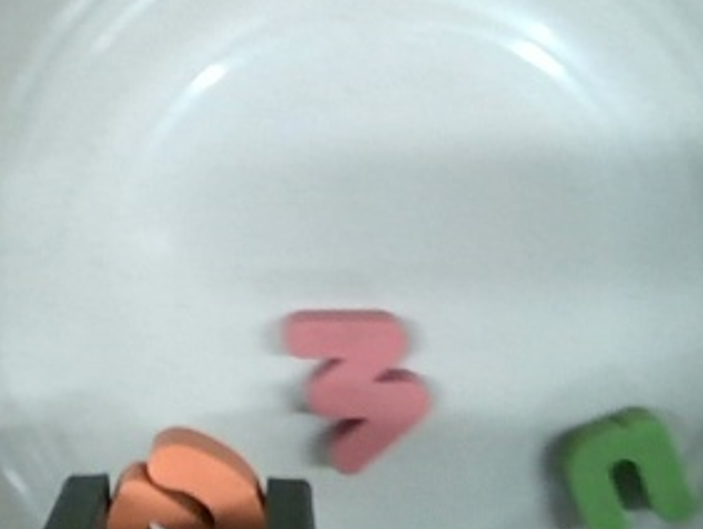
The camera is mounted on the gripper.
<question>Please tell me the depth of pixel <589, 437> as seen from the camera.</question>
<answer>21.4 centimeters</answer>
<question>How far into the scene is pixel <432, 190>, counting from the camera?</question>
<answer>20.4 centimeters</answer>
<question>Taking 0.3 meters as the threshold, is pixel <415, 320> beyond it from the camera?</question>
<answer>no</answer>
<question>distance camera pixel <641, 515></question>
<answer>21.9 centimeters</answer>
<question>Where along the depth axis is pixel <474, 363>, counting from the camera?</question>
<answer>21.2 centimeters</answer>
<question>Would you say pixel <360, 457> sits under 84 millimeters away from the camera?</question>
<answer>no</answer>
